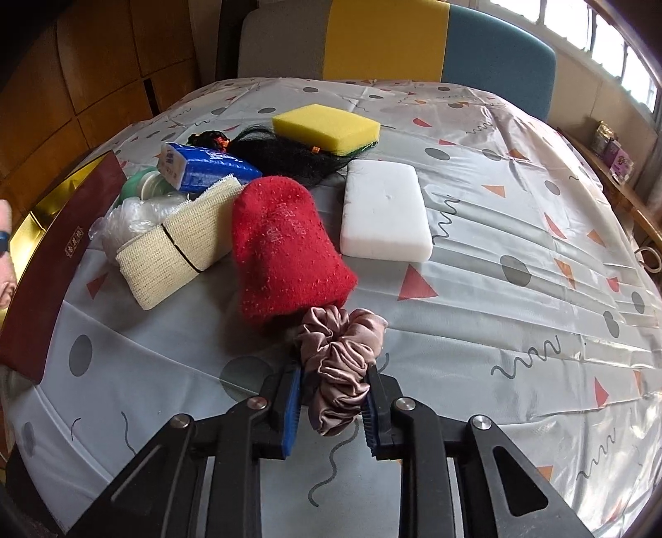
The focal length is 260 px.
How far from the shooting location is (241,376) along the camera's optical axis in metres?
0.118

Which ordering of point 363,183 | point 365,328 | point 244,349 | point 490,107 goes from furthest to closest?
1. point 490,107
2. point 363,183
3. point 244,349
4. point 365,328

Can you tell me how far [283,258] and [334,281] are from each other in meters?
0.027

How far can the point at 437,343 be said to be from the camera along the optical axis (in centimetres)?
12.9

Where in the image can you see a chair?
(392, 42)

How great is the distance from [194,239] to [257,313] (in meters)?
0.059

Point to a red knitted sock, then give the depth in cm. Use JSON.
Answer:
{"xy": [285, 248], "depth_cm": 11.6}

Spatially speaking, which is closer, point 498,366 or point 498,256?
point 498,366

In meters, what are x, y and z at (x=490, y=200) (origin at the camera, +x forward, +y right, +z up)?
(0.201, 0.158, 0.086)

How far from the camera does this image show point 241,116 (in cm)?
33.3

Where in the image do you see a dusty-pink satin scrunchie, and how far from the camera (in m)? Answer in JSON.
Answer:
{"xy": [339, 351], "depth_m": 0.097}

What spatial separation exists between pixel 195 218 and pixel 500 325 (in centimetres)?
19.2

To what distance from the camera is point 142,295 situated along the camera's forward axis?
11.6 cm

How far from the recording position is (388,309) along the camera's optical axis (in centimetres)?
14.1

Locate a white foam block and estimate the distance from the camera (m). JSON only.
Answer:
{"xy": [385, 207], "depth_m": 0.160}

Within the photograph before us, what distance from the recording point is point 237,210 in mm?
120

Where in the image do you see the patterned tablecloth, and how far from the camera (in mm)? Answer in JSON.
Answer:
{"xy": [517, 290], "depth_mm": 147}

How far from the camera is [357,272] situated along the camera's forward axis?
155 millimetres

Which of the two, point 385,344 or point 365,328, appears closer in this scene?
point 365,328

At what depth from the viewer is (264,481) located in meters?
0.089

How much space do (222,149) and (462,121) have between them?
0.368 metres

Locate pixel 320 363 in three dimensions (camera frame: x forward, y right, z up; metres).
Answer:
(0.097, -0.003, -0.029)

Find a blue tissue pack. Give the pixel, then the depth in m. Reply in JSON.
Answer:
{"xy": [207, 165], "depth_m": 0.141}
